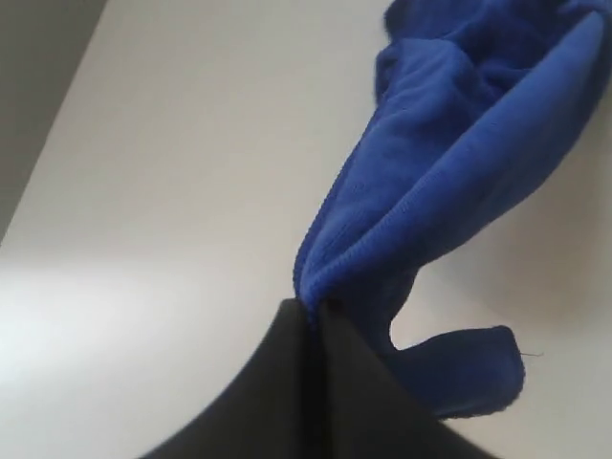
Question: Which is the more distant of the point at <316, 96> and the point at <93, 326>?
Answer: The point at <93, 326>, I'd say.

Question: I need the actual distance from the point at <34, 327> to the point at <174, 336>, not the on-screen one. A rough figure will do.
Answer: About 23 centimetres, straight-line.

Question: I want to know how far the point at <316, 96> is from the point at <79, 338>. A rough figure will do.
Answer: Somewhere around 41 centimetres.

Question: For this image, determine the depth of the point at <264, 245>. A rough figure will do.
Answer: It's roughly 48 centimetres from the lens.

